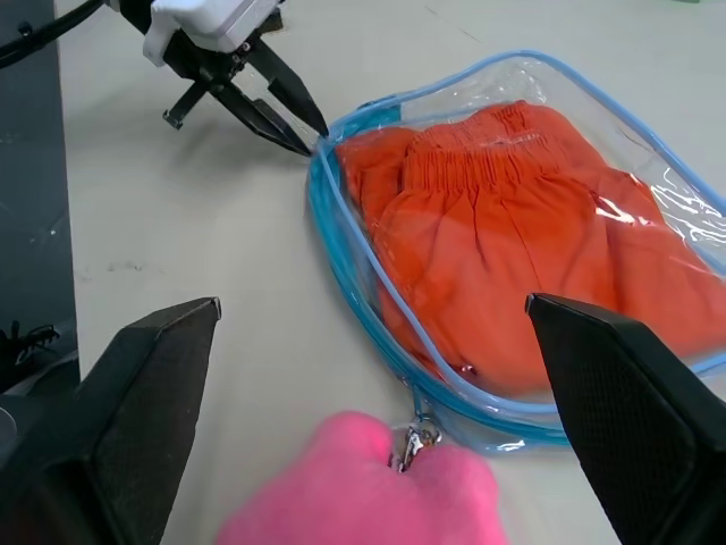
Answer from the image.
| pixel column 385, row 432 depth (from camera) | 19.0 cm |
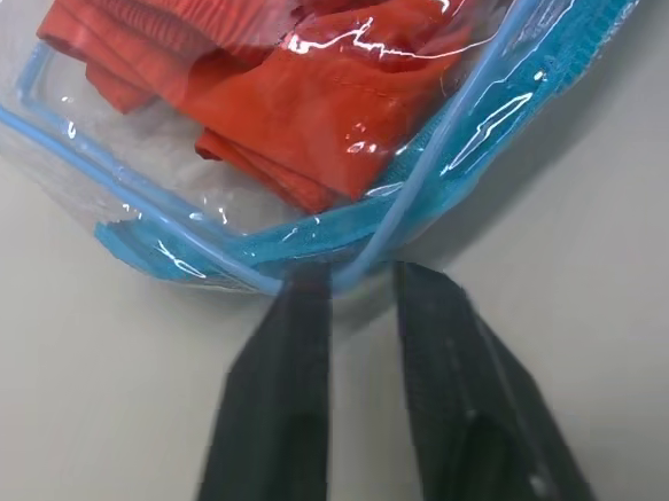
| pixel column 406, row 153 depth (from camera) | 9.2 cm |
